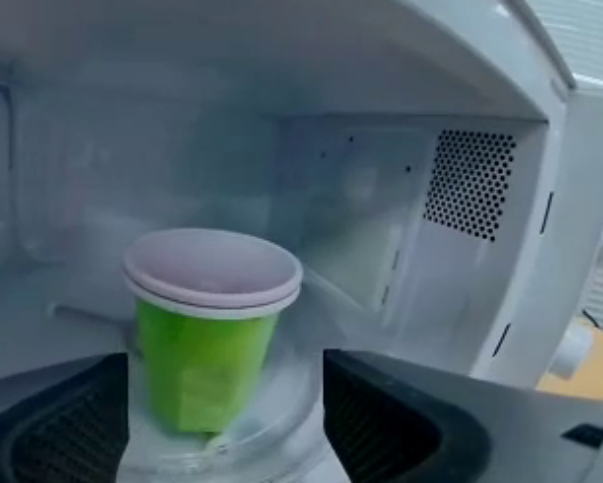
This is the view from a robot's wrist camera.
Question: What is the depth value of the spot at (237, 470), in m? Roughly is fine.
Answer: approximately 0.13 metres

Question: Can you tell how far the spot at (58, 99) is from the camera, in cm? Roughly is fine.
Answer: approximately 21 centimetres

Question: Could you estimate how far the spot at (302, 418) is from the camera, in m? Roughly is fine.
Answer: approximately 0.16 metres

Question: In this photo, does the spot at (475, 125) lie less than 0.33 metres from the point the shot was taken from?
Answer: yes

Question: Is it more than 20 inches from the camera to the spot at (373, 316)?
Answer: no

